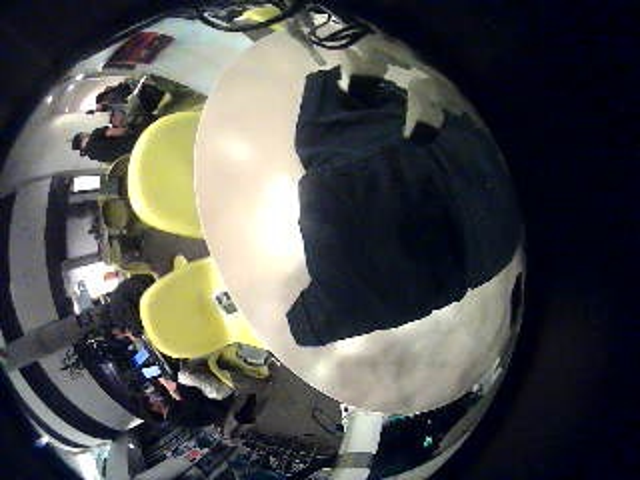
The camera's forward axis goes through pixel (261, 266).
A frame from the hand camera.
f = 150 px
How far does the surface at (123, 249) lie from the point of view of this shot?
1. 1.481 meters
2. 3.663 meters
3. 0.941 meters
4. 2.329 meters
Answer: 4
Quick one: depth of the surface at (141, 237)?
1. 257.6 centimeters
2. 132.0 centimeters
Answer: 1
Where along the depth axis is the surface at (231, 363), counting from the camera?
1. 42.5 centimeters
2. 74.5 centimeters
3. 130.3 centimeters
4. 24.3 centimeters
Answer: 3
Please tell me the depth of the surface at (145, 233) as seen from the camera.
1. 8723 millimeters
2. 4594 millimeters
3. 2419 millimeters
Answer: 3
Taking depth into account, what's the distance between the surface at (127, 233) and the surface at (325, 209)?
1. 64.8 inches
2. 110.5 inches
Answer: 2
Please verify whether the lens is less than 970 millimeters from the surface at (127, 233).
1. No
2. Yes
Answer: 1
